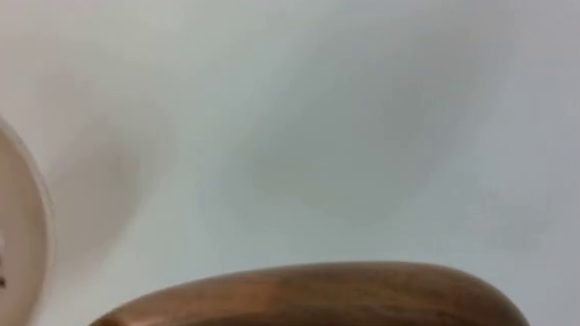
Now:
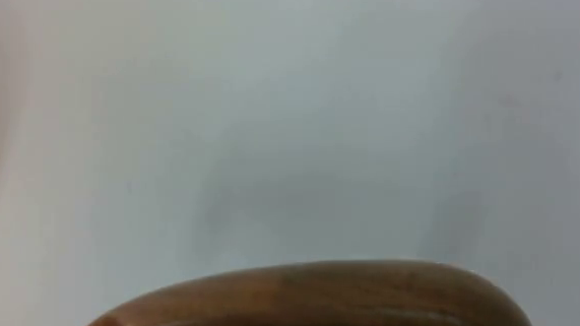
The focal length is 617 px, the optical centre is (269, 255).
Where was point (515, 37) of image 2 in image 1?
[536, 179]
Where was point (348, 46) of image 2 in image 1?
[429, 151]
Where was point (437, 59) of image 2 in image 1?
[483, 178]
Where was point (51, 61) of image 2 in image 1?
[219, 95]
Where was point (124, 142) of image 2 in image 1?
[257, 168]
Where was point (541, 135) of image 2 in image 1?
[534, 247]
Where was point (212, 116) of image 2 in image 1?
[324, 169]
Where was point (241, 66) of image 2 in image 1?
[353, 141]
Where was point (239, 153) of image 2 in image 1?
[335, 200]
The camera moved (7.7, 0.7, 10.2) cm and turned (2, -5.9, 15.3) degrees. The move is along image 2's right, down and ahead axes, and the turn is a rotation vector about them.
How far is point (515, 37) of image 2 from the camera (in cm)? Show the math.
Match in image 1: (536, 179)
Lens distortion: small
Corrected for the turn = (536, 179) rotated by (-2, 5.9, -15.3) degrees = (584, 118)
Shift in y = 118 - 37 = 81 px
Pixels from centre = 118 - 255 = -137 px
Depth = (focal length * move down - pixels from centre * move ahead) / shift = (617 * 0.7 - (-137) * 10.2) / 81 = (431.9 - (-1397.4)) / 81 = 1829.3 / 81 = 22.6 cm
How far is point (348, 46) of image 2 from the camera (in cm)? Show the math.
Match in image 1: (429, 151)
Lens distortion: small
Corrected for the turn = (429, 151) rotated by (-2, 5.9, -15.3) degrees = (465, 122)
Shift in x = 465 - 348 = 117 px
Pixels from centre = 465 - 269 = 196 px
Depth = (focal length * move right - pixels from centre * move ahead) / shift = (617 * 7.7 - 196 * 10.2) / 117 = (4750.9 - 1999.2) / 117 = 2751.7 / 117 = 23.5 cm
